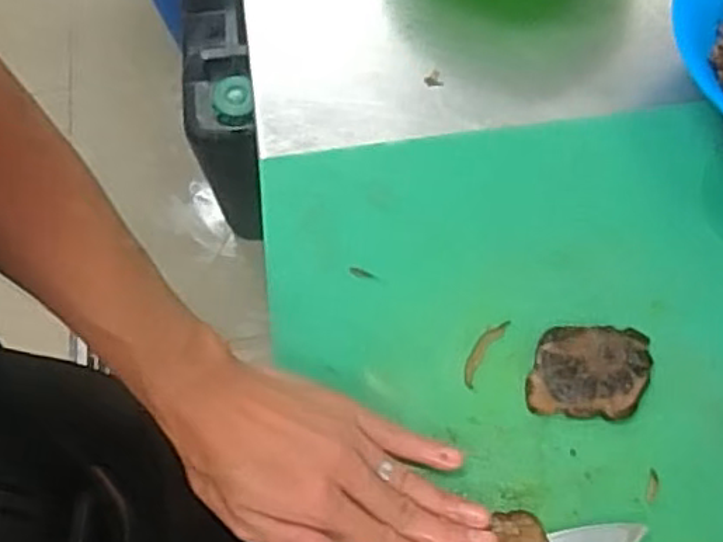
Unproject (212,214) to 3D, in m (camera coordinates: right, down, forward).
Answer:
(-0.278, -0.106, 1.500)

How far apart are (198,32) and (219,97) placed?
0.502ft

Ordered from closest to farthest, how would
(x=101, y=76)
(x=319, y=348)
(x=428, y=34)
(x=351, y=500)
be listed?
(x=351, y=500) → (x=319, y=348) → (x=428, y=34) → (x=101, y=76)

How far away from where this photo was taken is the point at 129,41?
167.6 cm

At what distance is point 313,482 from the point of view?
41.3 centimetres

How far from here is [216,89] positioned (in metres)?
1.151

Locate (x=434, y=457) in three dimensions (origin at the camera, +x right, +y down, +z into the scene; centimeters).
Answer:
(4.1, 10.3, 44.7)

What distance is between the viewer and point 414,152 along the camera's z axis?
0.541 metres

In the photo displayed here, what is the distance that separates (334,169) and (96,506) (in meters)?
0.258

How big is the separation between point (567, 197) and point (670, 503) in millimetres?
193

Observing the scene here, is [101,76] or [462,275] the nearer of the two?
[462,275]

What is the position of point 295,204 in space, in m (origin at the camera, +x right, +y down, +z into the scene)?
(-0.043, -0.044, 0.528)

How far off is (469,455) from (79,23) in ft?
5.054

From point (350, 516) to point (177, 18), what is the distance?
1.034 metres

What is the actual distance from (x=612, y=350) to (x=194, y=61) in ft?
2.896

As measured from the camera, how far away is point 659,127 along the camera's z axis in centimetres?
53.0

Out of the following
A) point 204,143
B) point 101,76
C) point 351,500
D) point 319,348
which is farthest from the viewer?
point 101,76

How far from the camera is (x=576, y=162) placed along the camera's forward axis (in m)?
0.525

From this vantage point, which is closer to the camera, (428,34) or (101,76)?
(428,34)

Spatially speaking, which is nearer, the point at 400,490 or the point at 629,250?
the point at 400,490

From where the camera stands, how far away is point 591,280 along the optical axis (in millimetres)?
491

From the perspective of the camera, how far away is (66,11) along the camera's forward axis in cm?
170.4

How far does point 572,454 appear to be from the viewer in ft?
1.497
